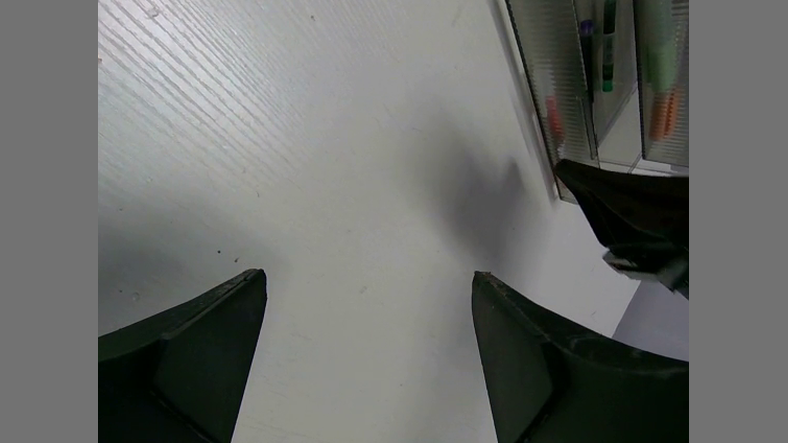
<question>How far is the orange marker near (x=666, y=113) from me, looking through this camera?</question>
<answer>0.373 m or so.</answer>
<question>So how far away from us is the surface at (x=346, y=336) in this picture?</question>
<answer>Maybe 0.290 m.</answer>
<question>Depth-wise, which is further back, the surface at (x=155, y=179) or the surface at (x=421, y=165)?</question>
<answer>Probably the surface at (x=421, y=165).</answer>
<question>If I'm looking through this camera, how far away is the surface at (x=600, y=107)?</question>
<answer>Its depth is about 0.445 m.</answer>
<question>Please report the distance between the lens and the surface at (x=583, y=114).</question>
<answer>Approximately 0.334 m.</answer>
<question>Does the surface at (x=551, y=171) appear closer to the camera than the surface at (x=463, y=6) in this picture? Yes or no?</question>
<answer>no</answer>
